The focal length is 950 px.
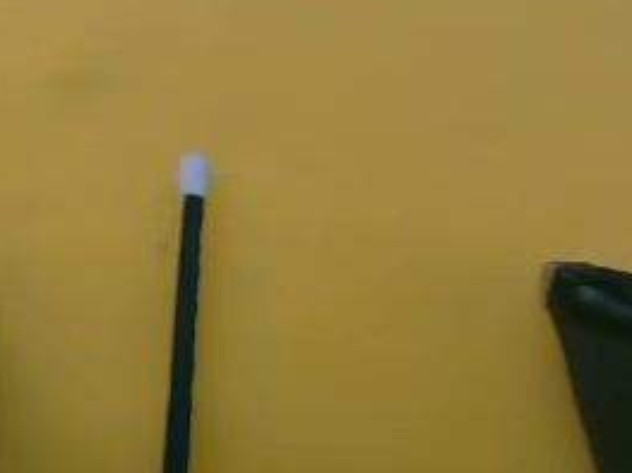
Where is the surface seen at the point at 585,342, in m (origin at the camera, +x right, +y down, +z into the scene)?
(0.027, 0.011, 0.102)

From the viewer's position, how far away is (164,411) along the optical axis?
0.099 metres

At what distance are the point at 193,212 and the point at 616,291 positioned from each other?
0.156 feet

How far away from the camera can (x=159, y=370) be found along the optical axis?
0.335ft

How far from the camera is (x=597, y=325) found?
99 mm

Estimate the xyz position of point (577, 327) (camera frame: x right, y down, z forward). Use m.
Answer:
(0.027, 0.010, 0.103)

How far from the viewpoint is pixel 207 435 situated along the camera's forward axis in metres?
0.098

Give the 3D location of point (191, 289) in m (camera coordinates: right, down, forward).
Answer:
(-0.014, 0.006, 0.107)

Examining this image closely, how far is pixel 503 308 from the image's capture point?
0.115m

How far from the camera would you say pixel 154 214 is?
0.379 feet

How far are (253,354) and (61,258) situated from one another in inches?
1.01

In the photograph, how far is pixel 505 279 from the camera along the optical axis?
4.62 inches

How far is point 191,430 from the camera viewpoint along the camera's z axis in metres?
0.098

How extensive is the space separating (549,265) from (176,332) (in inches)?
1.85

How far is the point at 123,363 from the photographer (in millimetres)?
102
